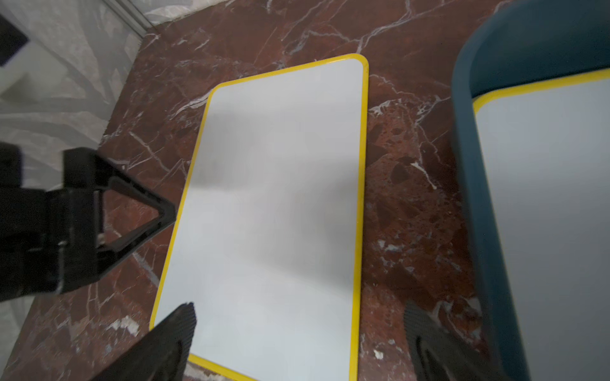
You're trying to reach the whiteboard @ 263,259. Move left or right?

left

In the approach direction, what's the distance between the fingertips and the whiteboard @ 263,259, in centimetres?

9.3

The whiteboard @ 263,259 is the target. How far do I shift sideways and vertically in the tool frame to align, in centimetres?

left by 3.4, down by 5.7

